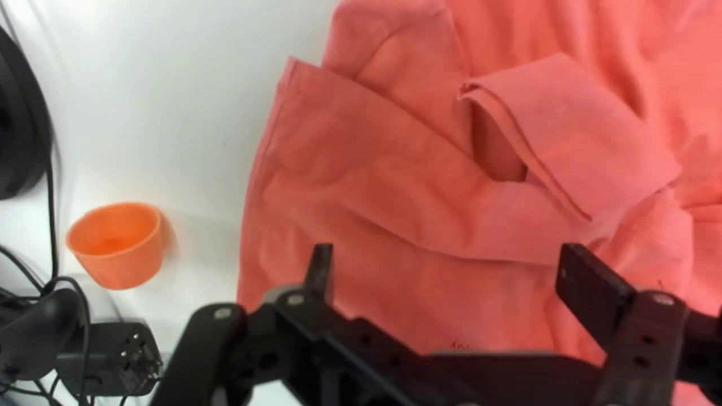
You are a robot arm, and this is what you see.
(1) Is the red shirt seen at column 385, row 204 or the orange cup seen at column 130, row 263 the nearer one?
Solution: The red shirt.
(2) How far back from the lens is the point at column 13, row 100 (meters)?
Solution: Roughly 0.287 m from the viewpoint.
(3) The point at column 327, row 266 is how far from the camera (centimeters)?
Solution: That's 13.6 cm.
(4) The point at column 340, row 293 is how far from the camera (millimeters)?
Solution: The depth is 255 mm.
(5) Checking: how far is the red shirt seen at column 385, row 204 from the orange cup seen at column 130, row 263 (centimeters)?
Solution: That's roughly 18.1 cm.
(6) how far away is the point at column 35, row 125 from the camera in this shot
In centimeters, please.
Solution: Roughly 30.1 cm from the viewpoint.
